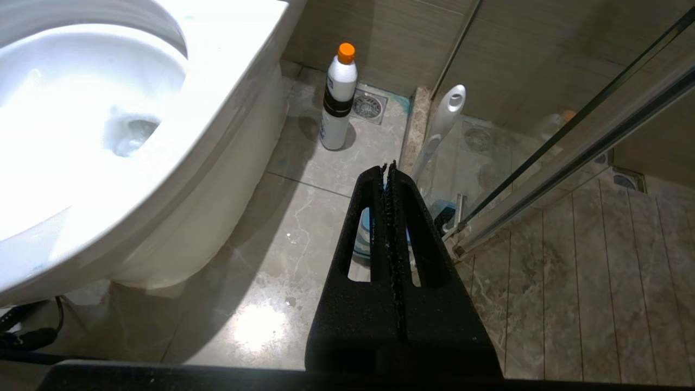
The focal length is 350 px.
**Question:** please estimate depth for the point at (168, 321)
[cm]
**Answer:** Around 63.3 cm

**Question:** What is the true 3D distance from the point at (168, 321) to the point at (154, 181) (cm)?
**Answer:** Around 41.6 cm

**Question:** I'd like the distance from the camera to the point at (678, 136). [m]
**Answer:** Around 0.887 m

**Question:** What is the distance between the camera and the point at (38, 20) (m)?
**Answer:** Around 0.452 m

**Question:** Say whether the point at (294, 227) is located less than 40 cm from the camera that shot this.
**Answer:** No

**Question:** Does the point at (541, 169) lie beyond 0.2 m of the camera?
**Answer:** Yes

